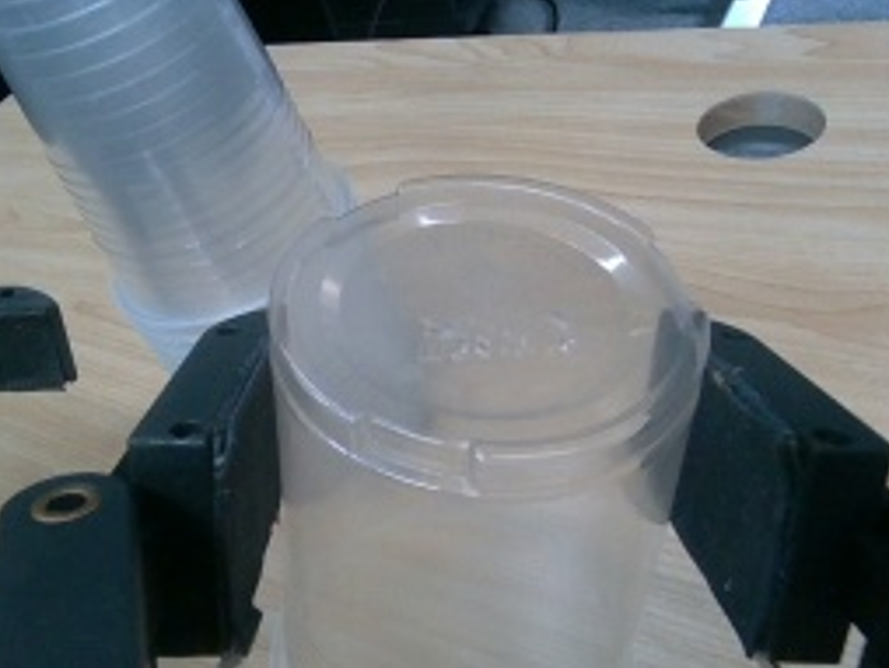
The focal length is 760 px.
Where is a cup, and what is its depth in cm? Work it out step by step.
Location: (491, 334)
Edge pixels: (281, 466), (677, 466)
Size in pixels = 677 - 281 = 396 px
Physical size ~ 4.5 cm
Depth = focal length * physical size / size in pixels = 760 * 4.5 / 396 = 8.6 cm
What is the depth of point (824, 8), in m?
1.448
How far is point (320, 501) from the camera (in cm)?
8.6
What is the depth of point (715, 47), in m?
0.376
